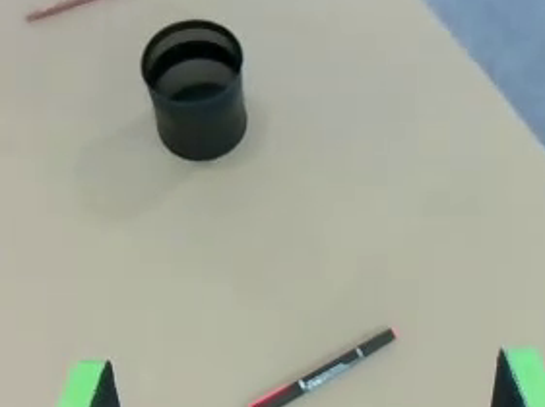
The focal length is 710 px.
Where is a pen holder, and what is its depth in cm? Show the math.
Location: (192, 59)
Edge pixels: (189, 22), (198, 159)
Size in the image = sqrt((198 - 189)^2 + (159 - 22)^2) = 137 px
True size ≈ 12.0 cm
Distance = focal length * true size / size in the image = 710 * 12.0 / 137 = 62.2 cm
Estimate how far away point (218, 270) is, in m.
0.582
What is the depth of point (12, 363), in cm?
54.0
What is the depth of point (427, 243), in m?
0.596
